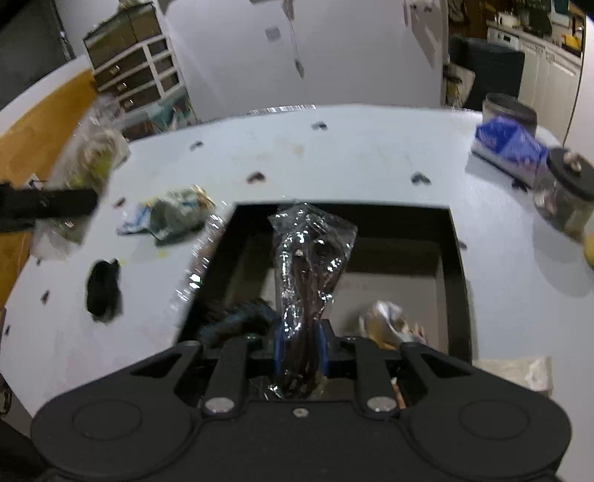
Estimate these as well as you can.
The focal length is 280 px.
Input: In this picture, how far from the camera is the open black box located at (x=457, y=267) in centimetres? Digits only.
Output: 18.5
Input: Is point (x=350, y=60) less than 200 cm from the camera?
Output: Yes.
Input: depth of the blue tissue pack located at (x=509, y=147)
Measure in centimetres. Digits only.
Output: 29.4
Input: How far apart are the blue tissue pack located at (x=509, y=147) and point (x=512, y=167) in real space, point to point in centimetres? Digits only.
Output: 3.0
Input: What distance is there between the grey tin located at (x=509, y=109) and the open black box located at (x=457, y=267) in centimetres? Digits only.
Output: 41.4
